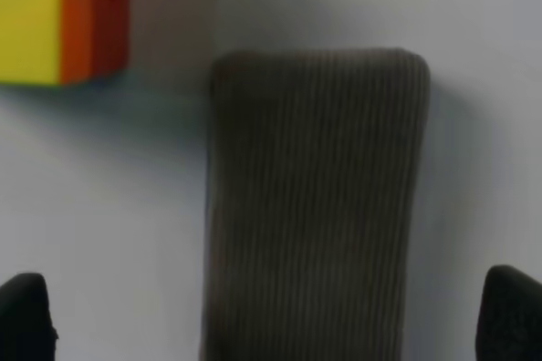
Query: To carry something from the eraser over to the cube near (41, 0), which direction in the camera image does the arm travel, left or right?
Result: Left.
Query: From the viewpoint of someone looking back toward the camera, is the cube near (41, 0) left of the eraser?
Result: No.
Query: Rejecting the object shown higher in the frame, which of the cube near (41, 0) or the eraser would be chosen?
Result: The eraser.
